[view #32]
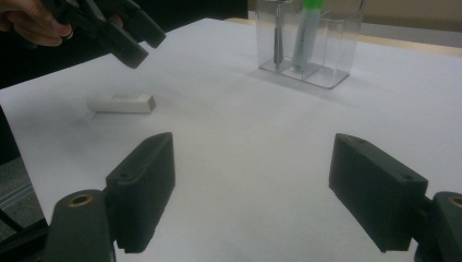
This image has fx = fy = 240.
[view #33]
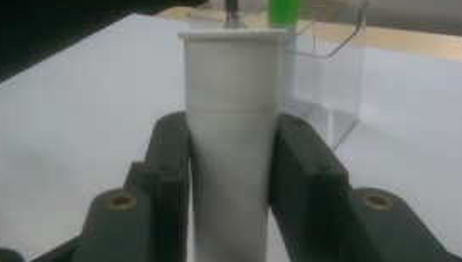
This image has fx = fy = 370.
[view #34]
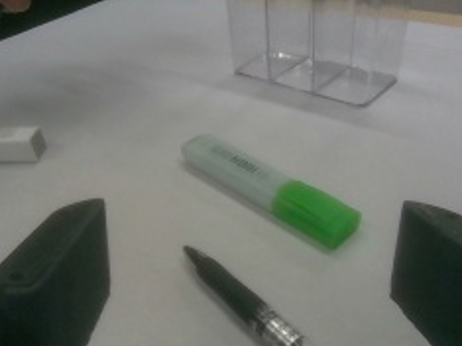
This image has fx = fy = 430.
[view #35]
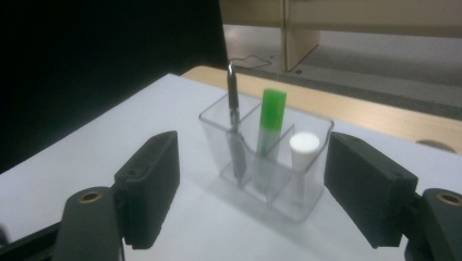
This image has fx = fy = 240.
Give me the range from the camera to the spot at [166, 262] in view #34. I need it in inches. The estimated depth of the spot at [166, 262] in view #34 from the camera is 8.5 in.
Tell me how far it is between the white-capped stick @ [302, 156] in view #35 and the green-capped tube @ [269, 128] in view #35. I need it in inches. A straight line from the white-capped stick @ [302, 156] in view #35 to the green-capped tube @ [269, 128] in view #35 would be 2.0 in long.
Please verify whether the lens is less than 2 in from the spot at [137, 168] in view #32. no
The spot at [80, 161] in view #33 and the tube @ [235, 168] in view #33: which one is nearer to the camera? Of the spot at [80, 161] in view #33 and the tube @ [235, 168] in view #33, the lower depth value goes to the tube @ [235, 168] in view #33.
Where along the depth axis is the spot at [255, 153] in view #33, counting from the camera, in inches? Measured from the camera, the spot at [255, 153] in view #33 is 3.4 in away.
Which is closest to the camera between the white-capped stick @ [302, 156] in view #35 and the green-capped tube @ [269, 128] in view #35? Weighing the white-capped stick @ [302, 156] in view #35 against the green-capped tube @ [269, 128] in view #35 for camera distance, the nearer is the white-capped stick.
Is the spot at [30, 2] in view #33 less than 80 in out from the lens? yes
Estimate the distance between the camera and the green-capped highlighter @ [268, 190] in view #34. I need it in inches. Along the camera's viewing axis, the green-capped highlighter @ [268, 190] in view #34 is 9.2 in out.
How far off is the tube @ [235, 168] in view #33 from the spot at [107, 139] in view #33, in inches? As the crow flies, the spot at [107, 139] in view #33 to the tube @ [235, 168] in view #33 is 11.5 in.
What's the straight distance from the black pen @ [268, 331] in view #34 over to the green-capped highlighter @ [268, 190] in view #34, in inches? The vector from the black pen @ [268, 331] in view #34 to the green-capped highlighter @ [268, 190] in view #34 has a length of 3.3 in.
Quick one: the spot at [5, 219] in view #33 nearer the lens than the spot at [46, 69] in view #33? yes
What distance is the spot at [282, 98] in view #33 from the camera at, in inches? The z-distance from the camera to the spot at [282, 98] in view #33 is 11.3 in.
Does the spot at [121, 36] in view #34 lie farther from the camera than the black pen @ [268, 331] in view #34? yes
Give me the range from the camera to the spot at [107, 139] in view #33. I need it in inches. The image puts the spot at [107, 139] in view #33 at a depth of 13.8 in.
